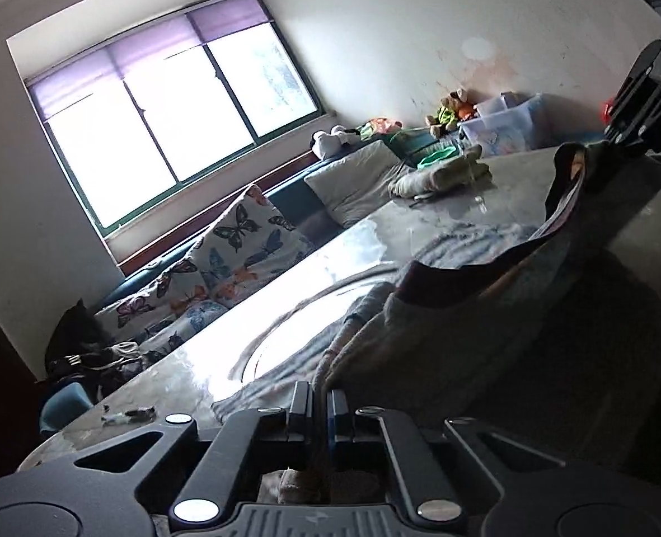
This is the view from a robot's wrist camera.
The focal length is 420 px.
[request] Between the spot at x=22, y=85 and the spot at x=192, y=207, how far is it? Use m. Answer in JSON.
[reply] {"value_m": 1.50}
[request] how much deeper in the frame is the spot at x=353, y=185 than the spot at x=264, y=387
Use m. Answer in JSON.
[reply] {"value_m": 1.99}
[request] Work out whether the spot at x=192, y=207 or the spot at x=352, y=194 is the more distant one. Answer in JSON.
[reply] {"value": "spot at x=192, y=207"}
